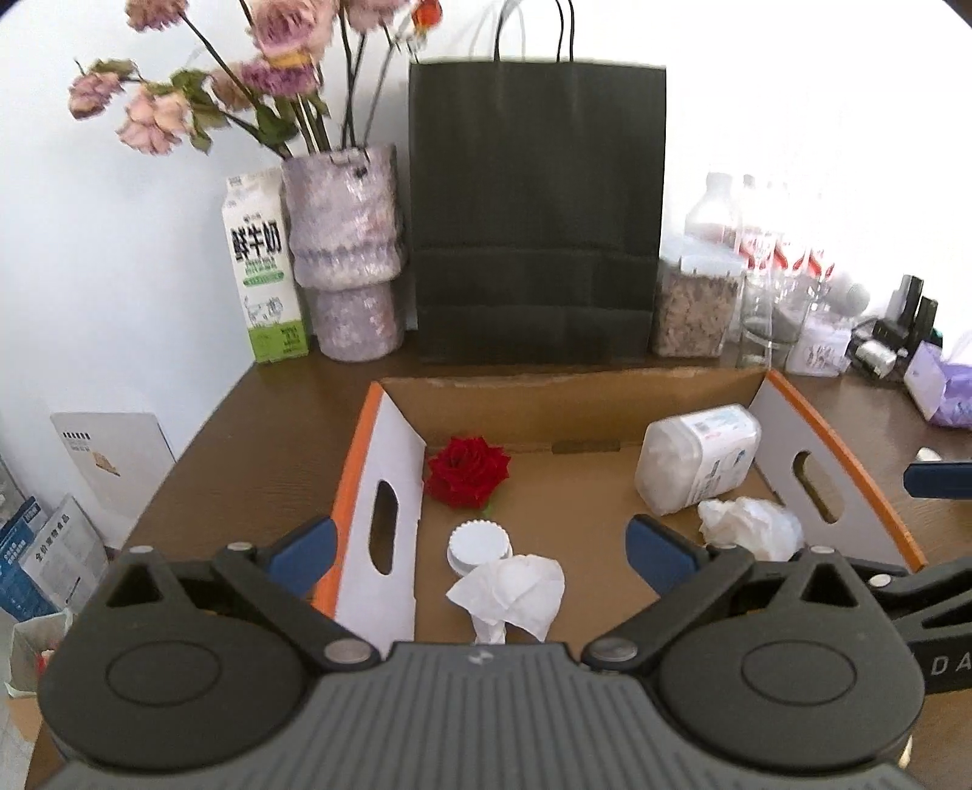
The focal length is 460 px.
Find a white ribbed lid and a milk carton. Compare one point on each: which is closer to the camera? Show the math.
White ribbed lid: at (480, 547), depth ≈ 26.9 cm
Milk carton: at (265, 274), depth ≈ 46.5 cm
Depths: 26.9 < 46.5
Answer: white ribbed lid
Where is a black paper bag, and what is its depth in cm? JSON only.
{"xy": [538, 213], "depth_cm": 41.6}
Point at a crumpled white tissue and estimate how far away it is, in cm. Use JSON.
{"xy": [511, 590], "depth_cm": 23.2}
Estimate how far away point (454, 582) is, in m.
0.265
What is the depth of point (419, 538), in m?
0.293
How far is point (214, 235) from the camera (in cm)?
52.9
